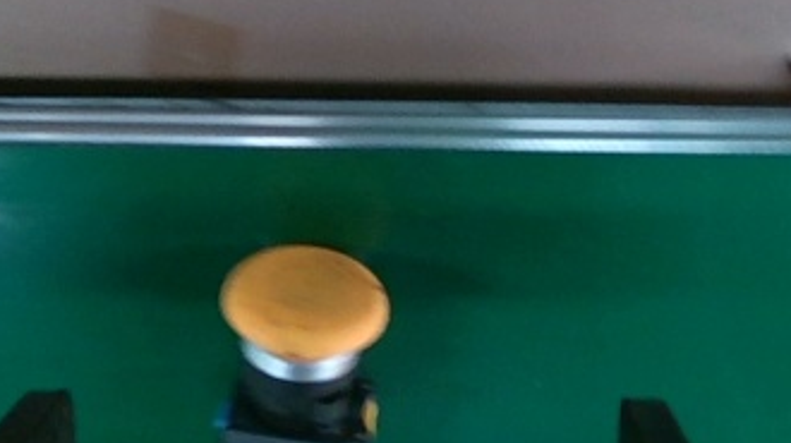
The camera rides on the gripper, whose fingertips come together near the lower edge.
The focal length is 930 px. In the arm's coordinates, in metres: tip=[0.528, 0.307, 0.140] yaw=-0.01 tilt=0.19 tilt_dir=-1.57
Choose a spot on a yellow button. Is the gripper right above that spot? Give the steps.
Yellow button: at (305, 302)
Where the gripper would land: (369, 224)
Gap right in the picture: about -0.015 m
Gap up in the picture: about -0.012 m
Picture right, in the arm's axes = (cos(yaw), sin(yaw)) = (cos(-0.01), sin(-0.01)) = (1.000, -0.010)
Picture up, in the arm's axes = (-sin(yaw), cos(yaw)) = (0.010, 1.000)
Move = gap right * picture right + gap up * picture up = -0.015 * (1.000, -0.010) + (-0.012) * (0.010, 1.000) = (-0.015, -0.012) m
Target = tip + move = (0.528, 0.307) + (-0.015, -0.012) = (0.513, 0.295) m
Length of the move = sqrt((-0.015)^2 + (-0.012)^2) = 0.019 m
Lined up (within 0.02 m)? 0.019 < 0.02, so yes
